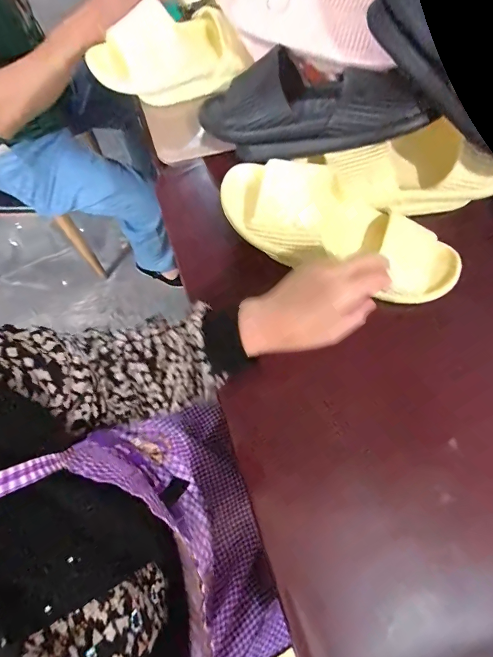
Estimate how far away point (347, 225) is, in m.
0.381
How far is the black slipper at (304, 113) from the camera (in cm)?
46.3
